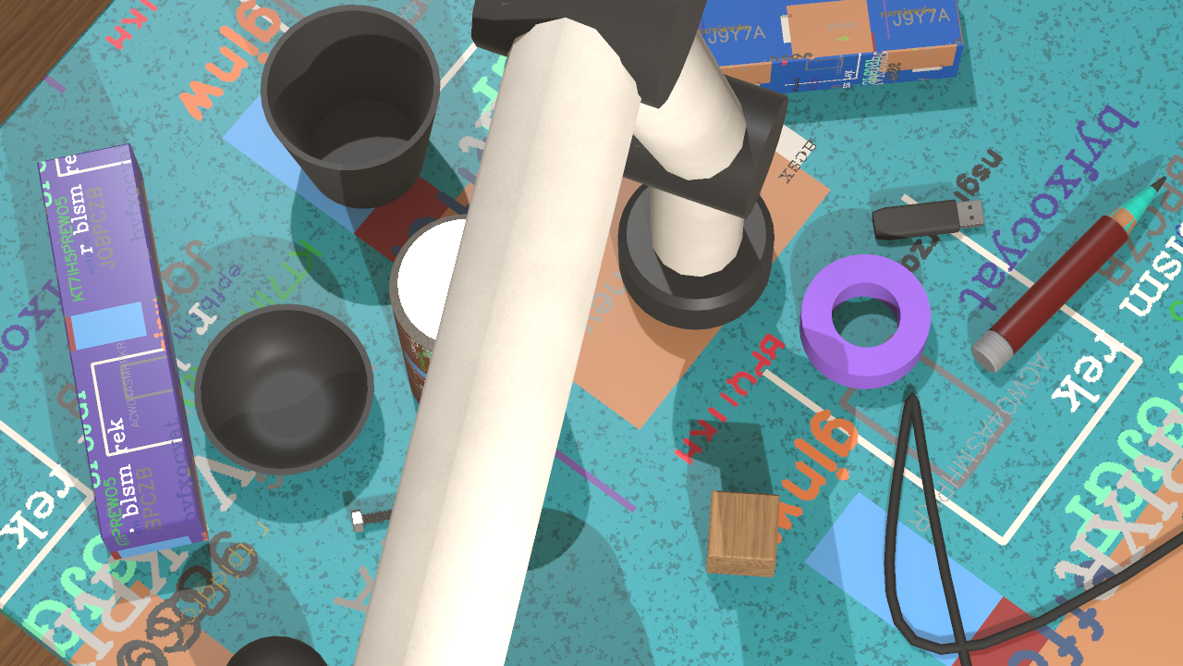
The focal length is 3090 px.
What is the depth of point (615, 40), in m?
0.916
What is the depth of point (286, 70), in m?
1.428
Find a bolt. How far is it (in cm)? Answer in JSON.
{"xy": [368, 518], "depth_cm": 141.3}
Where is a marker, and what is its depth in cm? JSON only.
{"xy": [1060, 282], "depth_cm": 143.5}
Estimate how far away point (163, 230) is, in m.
1.468
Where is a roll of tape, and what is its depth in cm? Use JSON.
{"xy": [880, 287], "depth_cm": 143.5}
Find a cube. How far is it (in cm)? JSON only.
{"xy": [742, 534], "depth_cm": 138.3}
